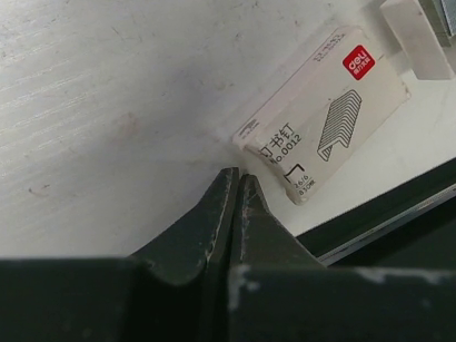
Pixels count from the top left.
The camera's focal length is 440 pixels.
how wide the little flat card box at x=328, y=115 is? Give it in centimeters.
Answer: Somewhere near 3.1 cm.
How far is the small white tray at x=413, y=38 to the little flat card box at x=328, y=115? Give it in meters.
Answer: Roughly 0.035 m.
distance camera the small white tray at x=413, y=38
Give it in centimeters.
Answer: I'd estimate 13.5 cm.
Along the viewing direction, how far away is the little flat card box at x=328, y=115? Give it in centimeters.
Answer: Roughly 13.7 cm.
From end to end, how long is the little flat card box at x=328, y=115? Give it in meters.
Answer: My estimate is 0.050 m.
